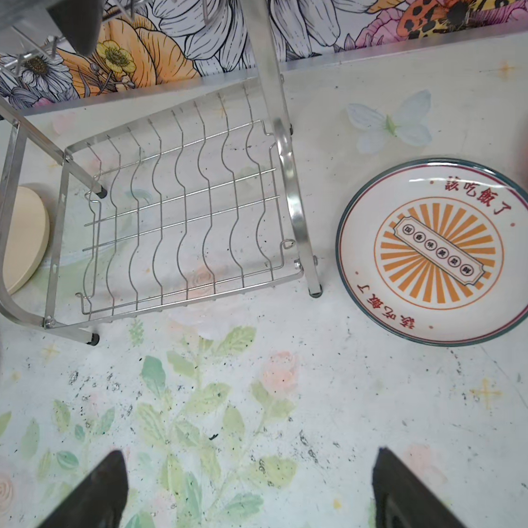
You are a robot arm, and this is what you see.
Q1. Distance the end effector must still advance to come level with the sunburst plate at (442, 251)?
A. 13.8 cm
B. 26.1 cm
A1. B.

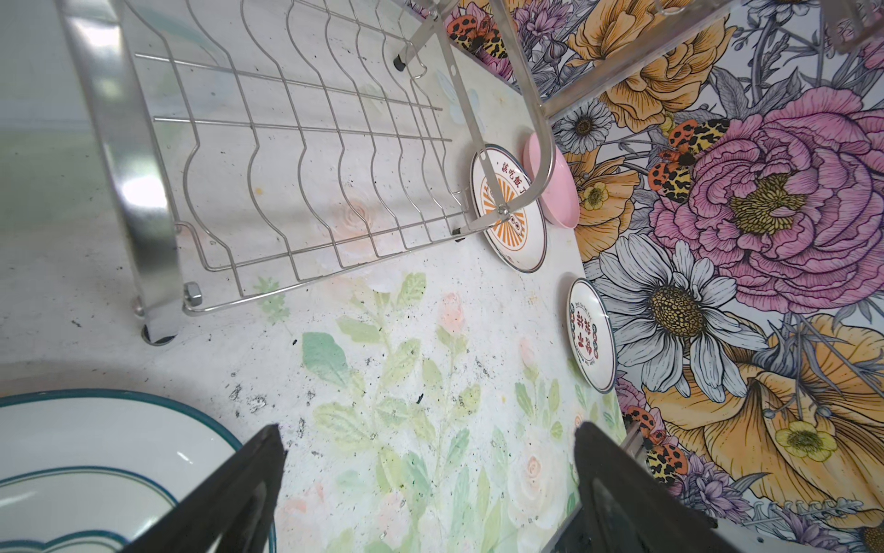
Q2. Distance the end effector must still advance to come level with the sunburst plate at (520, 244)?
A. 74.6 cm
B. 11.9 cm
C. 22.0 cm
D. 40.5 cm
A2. D.

